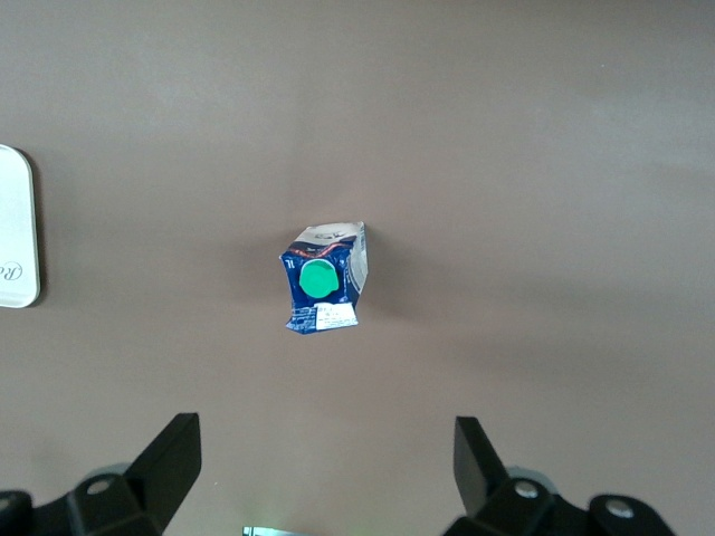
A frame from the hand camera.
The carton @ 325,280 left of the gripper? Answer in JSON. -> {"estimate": true}
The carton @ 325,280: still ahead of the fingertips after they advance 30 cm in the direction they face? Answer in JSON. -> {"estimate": false}
